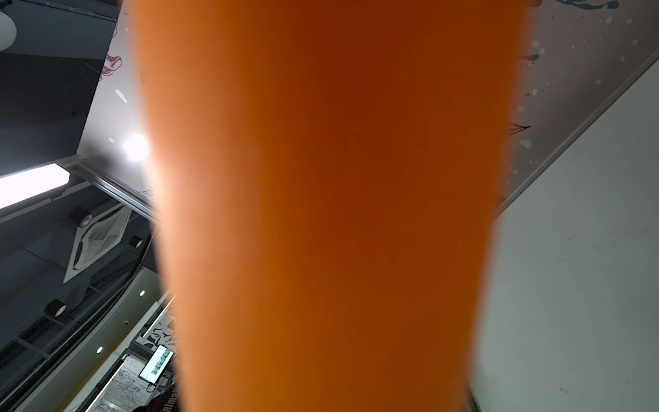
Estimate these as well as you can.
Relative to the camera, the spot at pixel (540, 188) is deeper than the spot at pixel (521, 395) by 6.3 inches.
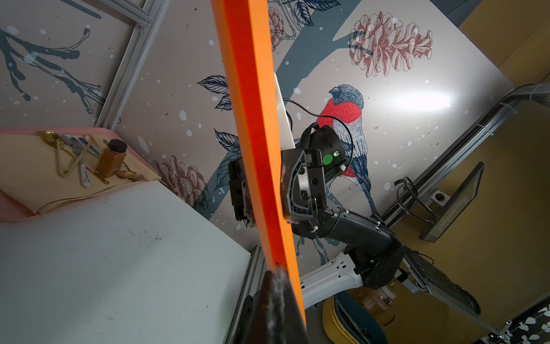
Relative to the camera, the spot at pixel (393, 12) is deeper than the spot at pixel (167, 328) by 5.9 inches.
